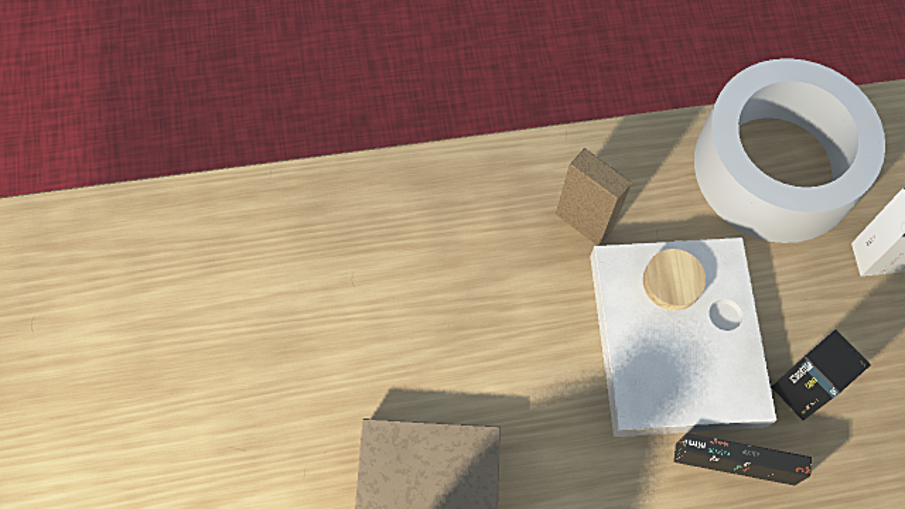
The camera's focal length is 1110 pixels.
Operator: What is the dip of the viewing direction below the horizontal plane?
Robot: 67°
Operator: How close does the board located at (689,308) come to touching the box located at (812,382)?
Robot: 6 mm
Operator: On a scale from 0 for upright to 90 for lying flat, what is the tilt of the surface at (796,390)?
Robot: 0°
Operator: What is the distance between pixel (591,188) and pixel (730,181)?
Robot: 95 mm
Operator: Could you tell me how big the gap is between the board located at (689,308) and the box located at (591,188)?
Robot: 6 mm
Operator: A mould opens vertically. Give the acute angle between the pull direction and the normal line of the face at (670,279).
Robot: 0°
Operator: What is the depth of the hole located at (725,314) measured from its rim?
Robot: 7 mm
